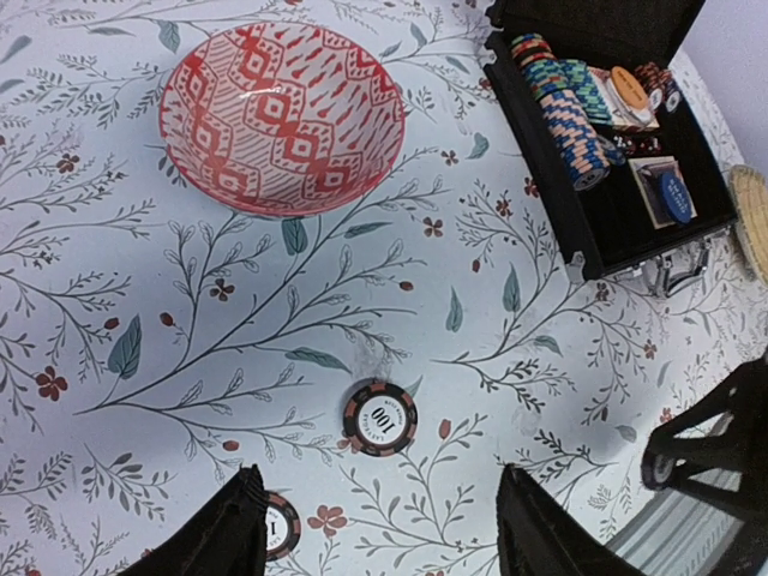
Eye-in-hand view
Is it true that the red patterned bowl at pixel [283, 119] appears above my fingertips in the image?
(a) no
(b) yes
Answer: b
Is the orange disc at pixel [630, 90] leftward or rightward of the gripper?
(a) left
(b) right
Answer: b
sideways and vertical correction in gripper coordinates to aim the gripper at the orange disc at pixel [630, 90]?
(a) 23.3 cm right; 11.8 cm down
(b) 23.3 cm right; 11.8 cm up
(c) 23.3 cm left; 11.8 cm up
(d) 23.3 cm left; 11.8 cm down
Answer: b
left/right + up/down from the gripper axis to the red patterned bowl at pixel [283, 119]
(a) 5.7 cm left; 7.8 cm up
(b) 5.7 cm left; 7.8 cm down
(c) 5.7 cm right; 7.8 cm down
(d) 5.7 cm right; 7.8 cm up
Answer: a
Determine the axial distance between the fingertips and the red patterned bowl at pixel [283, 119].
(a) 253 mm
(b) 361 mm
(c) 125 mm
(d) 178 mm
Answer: d
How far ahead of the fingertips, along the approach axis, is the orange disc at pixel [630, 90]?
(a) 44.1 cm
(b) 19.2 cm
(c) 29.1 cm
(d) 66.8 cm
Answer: c
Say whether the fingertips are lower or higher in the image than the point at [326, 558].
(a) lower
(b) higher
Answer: b
